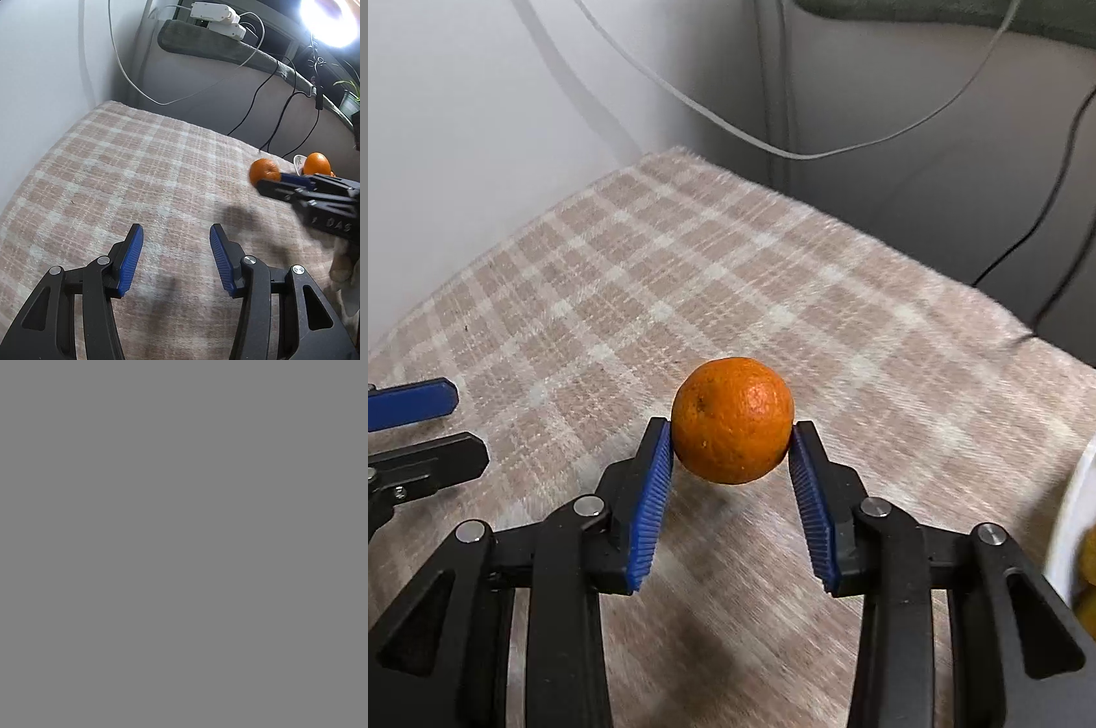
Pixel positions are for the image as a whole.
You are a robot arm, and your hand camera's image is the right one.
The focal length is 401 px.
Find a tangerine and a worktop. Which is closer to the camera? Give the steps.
Tangerine: pixel (732, 420), depth ≈ 10.5 cm
Worktop: pixel (607, 283), depth ≈ 22.6 cm
Compare the depths: 10.5 < 22.6
Closer to the camera: tangerine
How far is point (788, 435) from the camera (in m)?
0.115
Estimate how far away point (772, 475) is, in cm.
14.7
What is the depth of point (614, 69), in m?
0.264
